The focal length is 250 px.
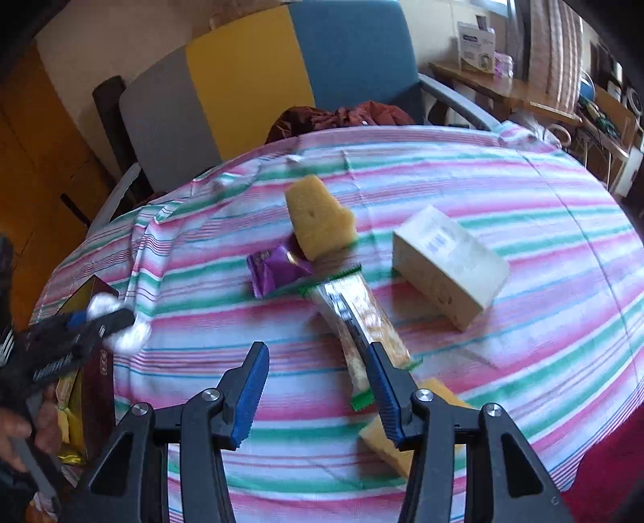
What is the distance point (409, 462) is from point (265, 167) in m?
0.369

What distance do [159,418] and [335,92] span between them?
868 millimetres

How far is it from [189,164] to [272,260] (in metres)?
0.844

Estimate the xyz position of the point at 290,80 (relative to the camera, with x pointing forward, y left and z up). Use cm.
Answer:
(59.1, 8.2, 63.3)

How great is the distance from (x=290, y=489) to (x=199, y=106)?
0.983m

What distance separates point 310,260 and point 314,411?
0.449ft

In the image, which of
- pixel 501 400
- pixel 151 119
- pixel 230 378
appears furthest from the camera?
pixel 151 119

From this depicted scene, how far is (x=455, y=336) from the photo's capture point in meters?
0.182

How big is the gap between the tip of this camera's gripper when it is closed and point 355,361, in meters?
0.050

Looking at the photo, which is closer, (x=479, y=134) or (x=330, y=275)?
(x=330, y=275)

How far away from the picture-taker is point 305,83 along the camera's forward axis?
1.970 ft

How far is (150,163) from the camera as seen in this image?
76.1 centimetres

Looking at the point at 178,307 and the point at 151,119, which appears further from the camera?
the point at 151,119

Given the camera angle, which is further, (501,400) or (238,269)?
(238,269)

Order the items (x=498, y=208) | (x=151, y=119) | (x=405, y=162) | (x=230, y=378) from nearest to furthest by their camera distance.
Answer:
1. (x=230, y=378)
2. (x=498, y=208)
3. (x=405, y=162)
4. (x=151, y=119)

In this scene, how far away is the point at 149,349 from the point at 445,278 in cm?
30.6

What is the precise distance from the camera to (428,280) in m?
0.188

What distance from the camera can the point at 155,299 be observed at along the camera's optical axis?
27.2 centimetres

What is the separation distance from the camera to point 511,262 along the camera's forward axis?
20.1cm

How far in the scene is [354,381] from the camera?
0.162 m

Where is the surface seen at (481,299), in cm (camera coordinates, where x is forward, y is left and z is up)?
(14.5, -11.5, -1.3)

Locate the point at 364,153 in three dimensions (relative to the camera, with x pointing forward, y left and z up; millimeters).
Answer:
(321, -69, 185)

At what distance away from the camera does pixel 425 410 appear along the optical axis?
0.068 metres

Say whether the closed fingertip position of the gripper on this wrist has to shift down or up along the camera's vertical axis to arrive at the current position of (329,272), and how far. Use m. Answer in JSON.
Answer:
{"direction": "up", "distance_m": 0.044}

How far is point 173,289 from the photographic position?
0.888 ft

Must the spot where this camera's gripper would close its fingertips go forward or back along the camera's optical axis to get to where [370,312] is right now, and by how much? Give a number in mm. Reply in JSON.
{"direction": "forward", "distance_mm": 58}

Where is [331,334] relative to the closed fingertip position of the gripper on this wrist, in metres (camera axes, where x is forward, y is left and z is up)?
(0.078, -0.011, -0.010)
